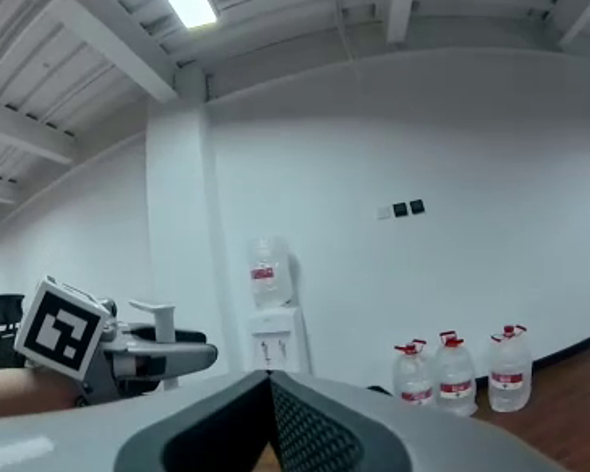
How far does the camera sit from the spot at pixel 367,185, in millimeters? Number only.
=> 1680
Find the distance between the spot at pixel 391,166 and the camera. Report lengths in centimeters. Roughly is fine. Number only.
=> 166
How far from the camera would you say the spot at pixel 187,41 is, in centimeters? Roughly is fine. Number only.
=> 157
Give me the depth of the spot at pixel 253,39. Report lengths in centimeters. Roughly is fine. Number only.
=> 173
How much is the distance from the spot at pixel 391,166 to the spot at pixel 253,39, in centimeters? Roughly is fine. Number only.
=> 152
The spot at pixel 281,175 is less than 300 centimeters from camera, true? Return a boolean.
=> true
